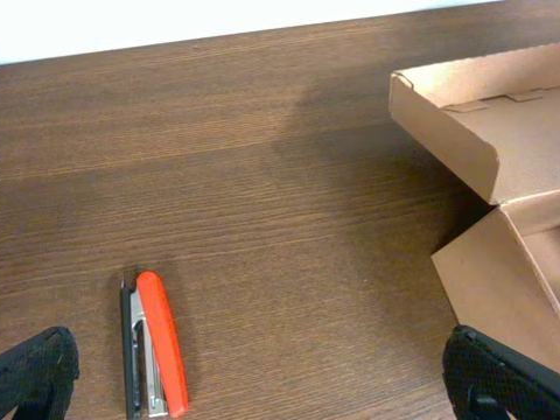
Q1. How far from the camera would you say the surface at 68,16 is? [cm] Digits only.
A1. 36.5

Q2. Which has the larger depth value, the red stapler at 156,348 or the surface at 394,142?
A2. surface at 394,142

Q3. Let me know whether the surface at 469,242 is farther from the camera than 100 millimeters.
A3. Yes.

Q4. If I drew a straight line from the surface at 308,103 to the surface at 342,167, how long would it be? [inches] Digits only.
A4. 3.2

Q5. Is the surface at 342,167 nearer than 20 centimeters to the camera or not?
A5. No.

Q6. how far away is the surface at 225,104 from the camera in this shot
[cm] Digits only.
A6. 38.3

